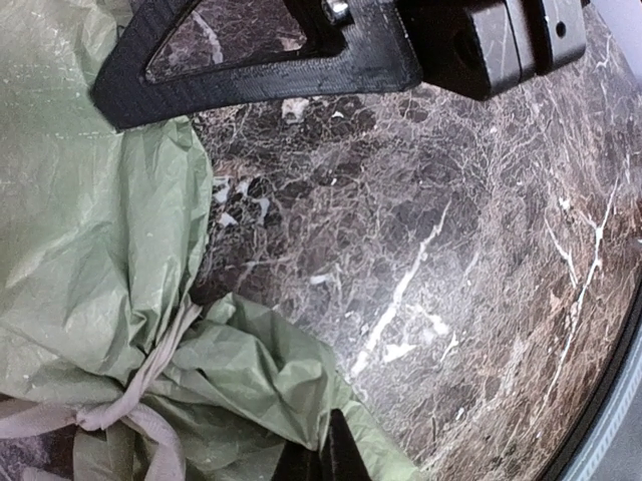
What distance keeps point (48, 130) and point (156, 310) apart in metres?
0.054

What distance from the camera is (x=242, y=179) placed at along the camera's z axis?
0.482 feet

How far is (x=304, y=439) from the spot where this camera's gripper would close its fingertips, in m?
0.022

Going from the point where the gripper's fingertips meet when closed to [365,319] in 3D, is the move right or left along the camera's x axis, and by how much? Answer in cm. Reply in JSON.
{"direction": "right", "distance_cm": 2.3}

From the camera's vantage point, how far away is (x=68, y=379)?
7.4 centimetres

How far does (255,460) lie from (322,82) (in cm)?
12.4

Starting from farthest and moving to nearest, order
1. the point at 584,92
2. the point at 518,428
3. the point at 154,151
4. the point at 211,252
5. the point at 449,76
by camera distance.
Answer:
the point at 584,92
the point at 518,428
the point at 211,252
the point at 154,151
the point at 449,76

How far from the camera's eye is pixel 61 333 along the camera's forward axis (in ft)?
0.210

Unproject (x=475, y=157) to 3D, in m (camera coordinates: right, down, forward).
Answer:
(0.101, -0.052, 0.192)

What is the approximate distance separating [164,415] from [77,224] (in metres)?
0.074

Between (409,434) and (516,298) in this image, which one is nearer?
(409,434)

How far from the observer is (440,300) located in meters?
0.174

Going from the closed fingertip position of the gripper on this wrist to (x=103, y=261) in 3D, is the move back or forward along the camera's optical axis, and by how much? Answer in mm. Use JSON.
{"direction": "back", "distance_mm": 19}

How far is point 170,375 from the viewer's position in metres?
0.098

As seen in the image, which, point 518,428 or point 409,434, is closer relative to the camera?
point 409,434

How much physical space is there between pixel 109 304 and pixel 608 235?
38.1cm

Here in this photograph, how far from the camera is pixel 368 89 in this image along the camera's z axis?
0.074m

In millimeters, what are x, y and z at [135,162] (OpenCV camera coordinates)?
(-46, -21, 80)

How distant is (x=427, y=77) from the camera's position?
0.230ft

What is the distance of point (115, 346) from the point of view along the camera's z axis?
7.6 cm

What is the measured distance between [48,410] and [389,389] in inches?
6.01

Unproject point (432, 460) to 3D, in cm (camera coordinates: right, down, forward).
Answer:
(7.1, 13.0, 16.7)

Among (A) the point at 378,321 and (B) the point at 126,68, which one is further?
(A) the point at 378,321

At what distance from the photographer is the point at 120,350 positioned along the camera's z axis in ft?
0.259

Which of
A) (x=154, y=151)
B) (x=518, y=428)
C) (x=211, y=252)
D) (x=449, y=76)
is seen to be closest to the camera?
(x=449, y=76)

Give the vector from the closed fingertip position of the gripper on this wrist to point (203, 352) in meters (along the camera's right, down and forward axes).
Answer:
(-0.036, -0.020, 0.007)

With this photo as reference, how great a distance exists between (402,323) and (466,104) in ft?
0.469
